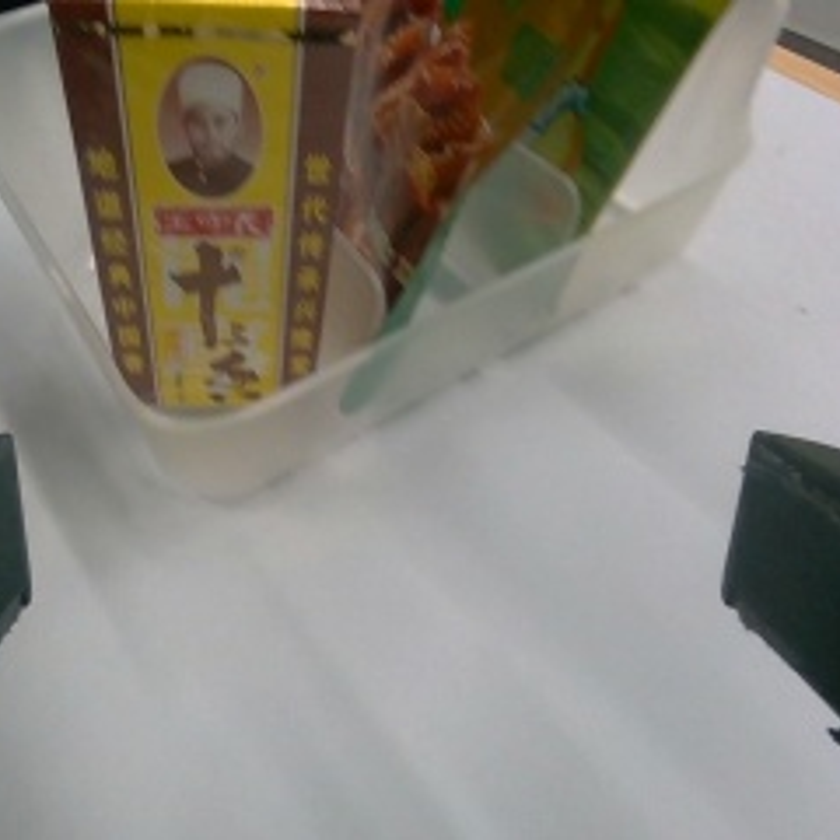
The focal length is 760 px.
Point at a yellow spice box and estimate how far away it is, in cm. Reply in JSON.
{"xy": [204, 82], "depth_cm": 15.4}
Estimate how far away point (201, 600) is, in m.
0.21
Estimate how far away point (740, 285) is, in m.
0.28
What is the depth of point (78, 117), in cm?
15.8
